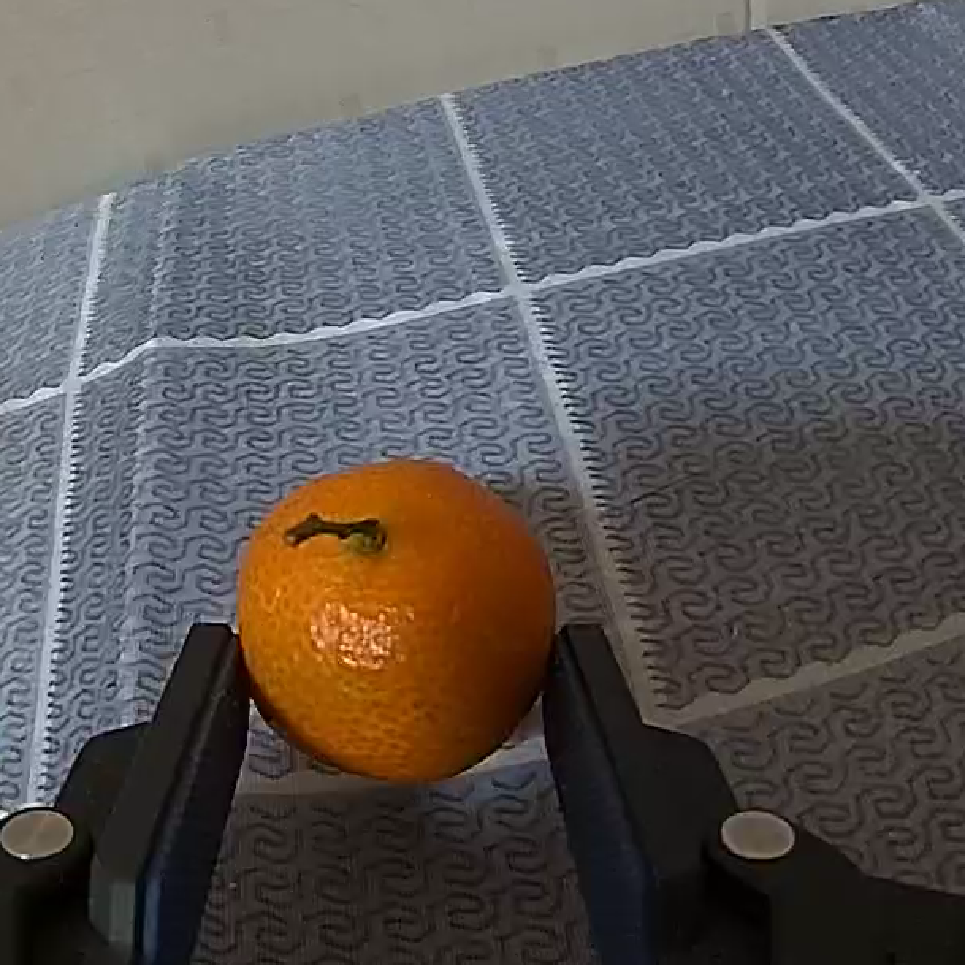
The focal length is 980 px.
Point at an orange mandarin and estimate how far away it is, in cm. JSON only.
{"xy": [398, 640], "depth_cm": 10.4}
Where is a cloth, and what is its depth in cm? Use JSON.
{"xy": [889, 487], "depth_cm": 15.5}
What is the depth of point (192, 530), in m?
0.176
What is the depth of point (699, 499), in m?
0.162
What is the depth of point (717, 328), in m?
0.191
